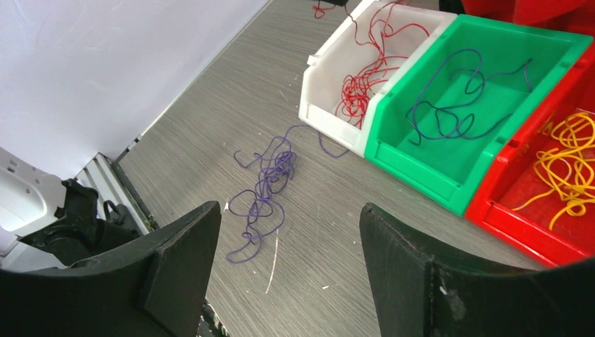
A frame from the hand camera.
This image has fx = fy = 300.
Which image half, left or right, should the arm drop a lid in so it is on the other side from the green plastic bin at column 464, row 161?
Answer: Left
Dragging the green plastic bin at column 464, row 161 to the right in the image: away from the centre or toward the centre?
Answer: Away from the centre
